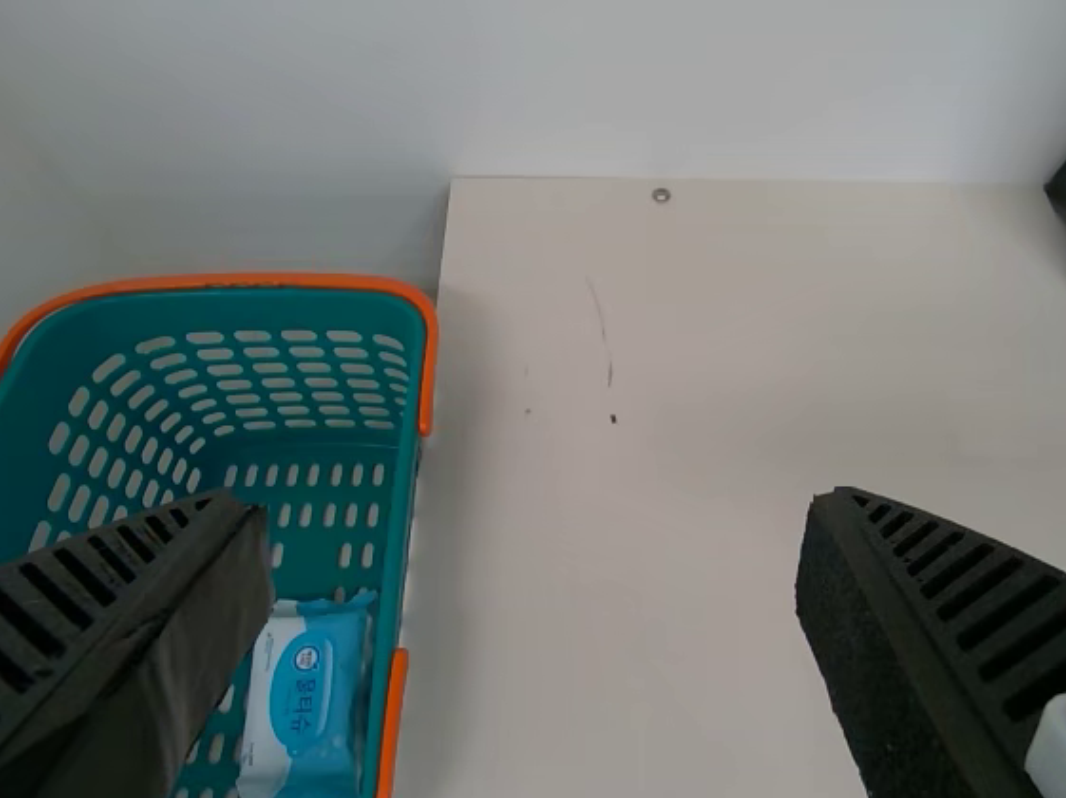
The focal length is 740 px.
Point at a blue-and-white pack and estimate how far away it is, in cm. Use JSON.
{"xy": [301, 732], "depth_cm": 49.3}
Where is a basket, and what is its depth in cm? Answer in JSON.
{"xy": [132, 398], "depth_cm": 53.9}
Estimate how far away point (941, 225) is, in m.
0.581
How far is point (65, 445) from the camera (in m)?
0.482
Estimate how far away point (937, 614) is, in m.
0.086
